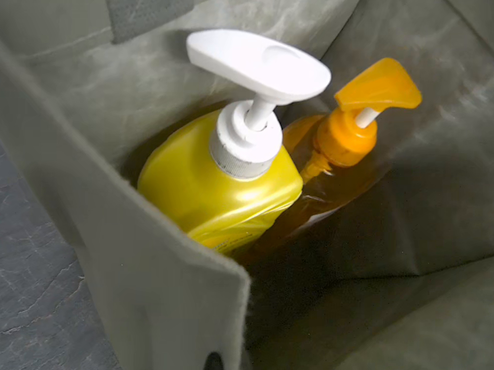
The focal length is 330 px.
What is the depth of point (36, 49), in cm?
9.8
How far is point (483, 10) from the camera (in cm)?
17.8
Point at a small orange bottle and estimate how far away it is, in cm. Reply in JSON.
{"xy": [330, 145], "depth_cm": 19.8}
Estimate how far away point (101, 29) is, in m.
0.11
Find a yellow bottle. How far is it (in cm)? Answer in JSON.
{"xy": [222, 180], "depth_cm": 17.1}
